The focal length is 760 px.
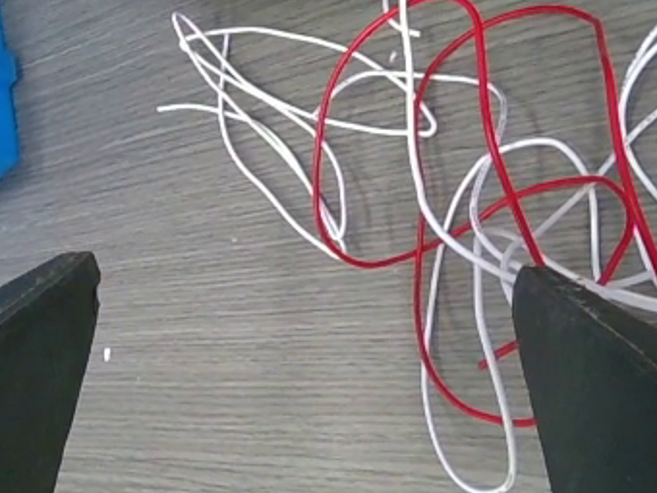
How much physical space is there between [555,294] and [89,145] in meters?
0.26

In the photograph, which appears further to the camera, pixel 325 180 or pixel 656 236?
pixel 325 180

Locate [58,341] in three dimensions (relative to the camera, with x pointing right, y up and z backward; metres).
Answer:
(-0.046, -0.016, -0.129)

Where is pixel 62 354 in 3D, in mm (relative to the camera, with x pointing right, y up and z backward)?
(-46, -19, -132)

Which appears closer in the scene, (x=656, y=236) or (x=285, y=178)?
(x=656, y=236)

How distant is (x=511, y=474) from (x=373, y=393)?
0.166 feet

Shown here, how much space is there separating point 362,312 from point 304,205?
4.5 centimetres

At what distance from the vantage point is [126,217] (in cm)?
32.2

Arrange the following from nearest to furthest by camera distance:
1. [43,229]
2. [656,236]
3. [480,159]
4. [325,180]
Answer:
[656,236] < [480,159] < [325,180] < [43,229]

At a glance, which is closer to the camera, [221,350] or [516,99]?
[516,99]

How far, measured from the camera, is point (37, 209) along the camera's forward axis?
1.162ft

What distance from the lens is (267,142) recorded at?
284mm

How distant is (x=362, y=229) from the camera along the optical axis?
0.26 meters

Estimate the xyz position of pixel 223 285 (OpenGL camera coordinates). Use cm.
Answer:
(-4.0, -1.4, -29.1)

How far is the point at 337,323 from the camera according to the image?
26.3 cm

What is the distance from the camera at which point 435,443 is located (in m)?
0.24

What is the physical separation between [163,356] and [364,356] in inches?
3.63

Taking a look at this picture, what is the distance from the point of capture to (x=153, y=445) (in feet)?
1.00

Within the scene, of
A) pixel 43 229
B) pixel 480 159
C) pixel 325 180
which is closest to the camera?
pixel 480 159

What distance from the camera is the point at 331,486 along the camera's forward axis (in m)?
0.26

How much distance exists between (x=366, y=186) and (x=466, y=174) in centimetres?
3.8

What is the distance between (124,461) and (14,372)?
216mm

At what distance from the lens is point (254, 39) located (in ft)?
0.95
